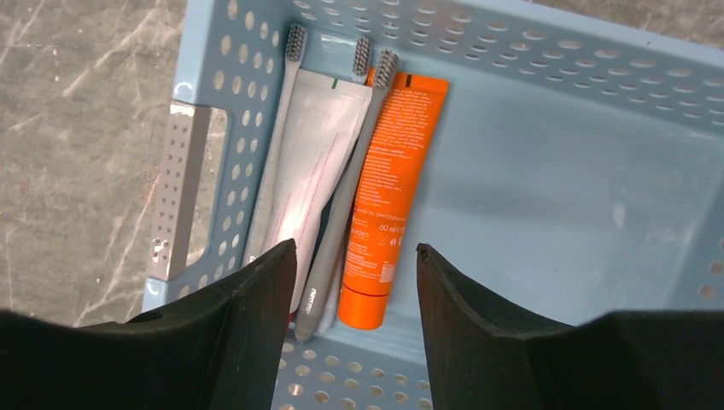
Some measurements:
Question: is it lined up with the orange tube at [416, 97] within 0.52 in or not
Answer: nope

Question: How far apart are the jaw tips and the light-blue basket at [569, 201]? Measure in inches.
Answer: around 5.9 in

Question: how far forward along the approach axis is the orange tube relative to the finger tips
Measure in inches.
Answer: around 3.9 in

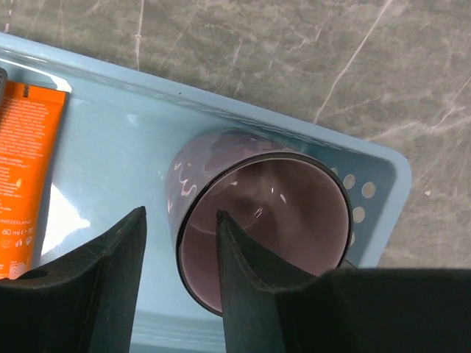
Question: is it lined up with the tray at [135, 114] within 2 in or not
Answer: yep

Question: How far apart are the jaw tips and the orange tube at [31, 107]? Measure in inches.
Answer: around 4.5 in

Question: how far forward along the approach axis is the tray relative to the finger tips
Measure in inches.
Answer: around 3.3 in

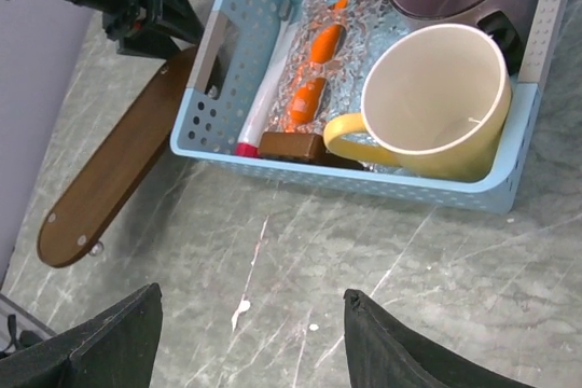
Question: How far apart are the jaw tips and the yellow mug at [435, 93]? Measure in inches.
Answer: around 9.2 in

Question: how far forward along the approach axis is the purple mug at [489, 5] relative to the finger tips
Measure in inches.
Answer: around 8.1 in

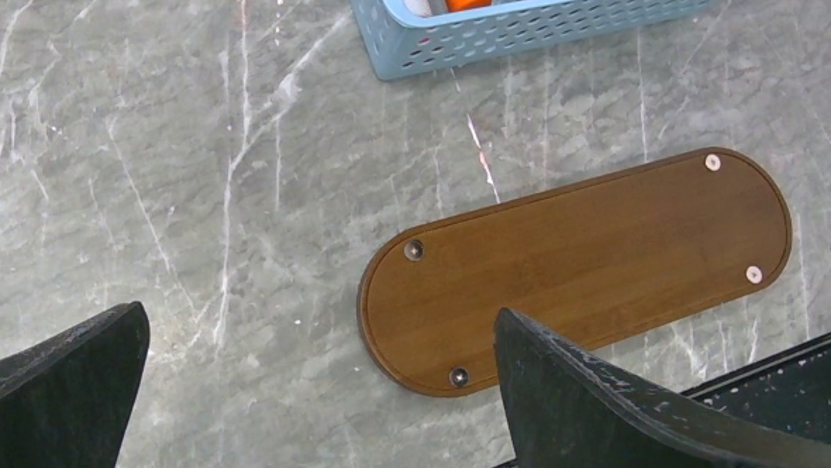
Question: How far apart are the jaw tips and the light-blue basket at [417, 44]? Measure in inches.
Answer: around 9.9 in

